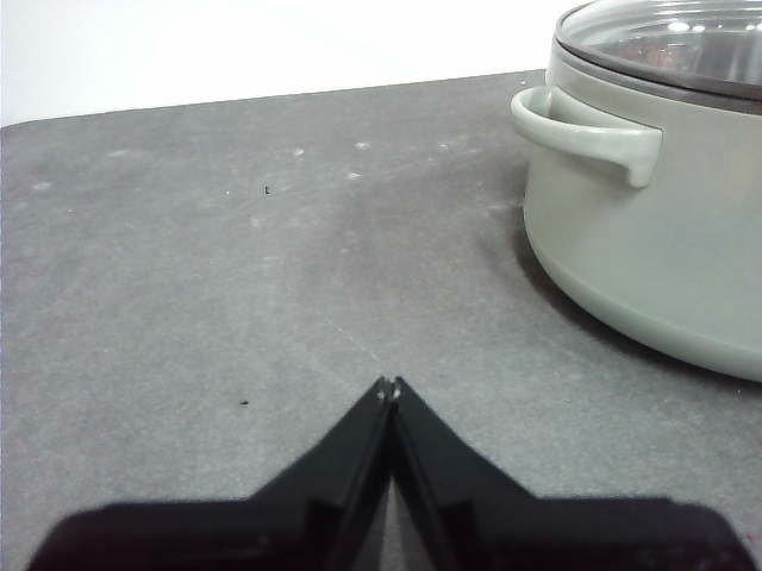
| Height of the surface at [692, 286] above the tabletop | 6 cm |
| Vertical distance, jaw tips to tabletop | 10 cm |
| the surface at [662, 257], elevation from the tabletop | 7 cm |
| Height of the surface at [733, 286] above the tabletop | 7 cm |
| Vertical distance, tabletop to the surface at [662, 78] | 14 cm |
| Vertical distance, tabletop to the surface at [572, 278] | 3 cm |
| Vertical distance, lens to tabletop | 20 cm |
